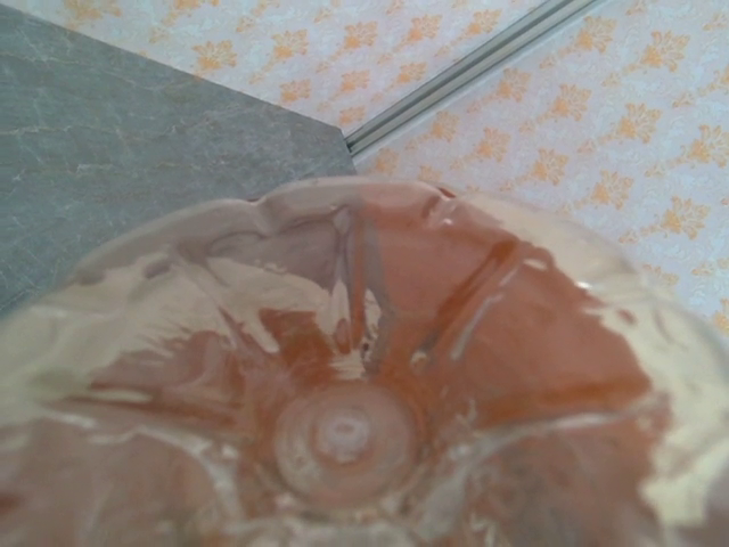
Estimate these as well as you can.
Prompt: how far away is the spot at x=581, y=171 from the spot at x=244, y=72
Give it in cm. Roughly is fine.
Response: That's roughly 49 centimetres.

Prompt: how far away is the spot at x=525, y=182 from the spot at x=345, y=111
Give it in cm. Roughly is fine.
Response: That's roughly 32 centimetres.

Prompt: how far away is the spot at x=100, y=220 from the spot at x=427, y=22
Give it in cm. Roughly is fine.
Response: That's roughly 48 centimetres.

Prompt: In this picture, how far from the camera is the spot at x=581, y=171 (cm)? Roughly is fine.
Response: 64 centimetres.

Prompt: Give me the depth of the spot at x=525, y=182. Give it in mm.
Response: Maybe 687 millimetres.

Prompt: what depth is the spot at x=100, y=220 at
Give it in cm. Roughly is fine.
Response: It's 38 centimetres away.

